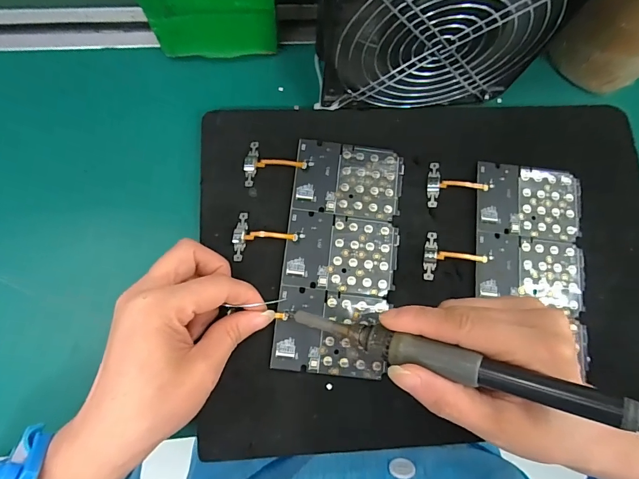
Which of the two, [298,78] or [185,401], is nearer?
[185,401]

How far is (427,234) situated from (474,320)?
0.106 meters

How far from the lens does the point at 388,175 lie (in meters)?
0.288

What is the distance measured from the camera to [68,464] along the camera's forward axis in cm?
19.2

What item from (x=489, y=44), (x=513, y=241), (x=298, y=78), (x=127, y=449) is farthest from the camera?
(x=298, y=78)

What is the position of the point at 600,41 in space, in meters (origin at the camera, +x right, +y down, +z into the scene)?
(0.215, -0.152, 0.291)

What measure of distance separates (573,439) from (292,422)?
0.530ft

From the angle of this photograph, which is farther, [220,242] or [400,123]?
[400,123]

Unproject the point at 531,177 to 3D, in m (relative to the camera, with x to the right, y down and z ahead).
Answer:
(0.163, -0.048, 0.294)

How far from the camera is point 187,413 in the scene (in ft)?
0.692

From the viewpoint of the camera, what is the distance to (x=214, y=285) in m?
0.222

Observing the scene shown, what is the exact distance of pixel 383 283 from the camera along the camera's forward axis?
10.65 inches

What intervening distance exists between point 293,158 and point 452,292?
0.153 meters

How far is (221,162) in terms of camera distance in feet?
0.939

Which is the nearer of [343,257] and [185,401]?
[185,401]

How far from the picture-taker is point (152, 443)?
0.650ft

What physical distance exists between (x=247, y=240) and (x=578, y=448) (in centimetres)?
22.5

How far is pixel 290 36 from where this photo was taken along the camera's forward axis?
320mm

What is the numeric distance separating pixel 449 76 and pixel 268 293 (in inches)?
8.00

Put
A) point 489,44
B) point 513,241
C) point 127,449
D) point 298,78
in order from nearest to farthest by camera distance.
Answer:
point 127,449
point 489,44
point 513,241
point 298,78

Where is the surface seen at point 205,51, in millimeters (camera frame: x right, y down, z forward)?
(-90, -150, 303)

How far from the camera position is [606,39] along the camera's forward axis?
0.288 meters
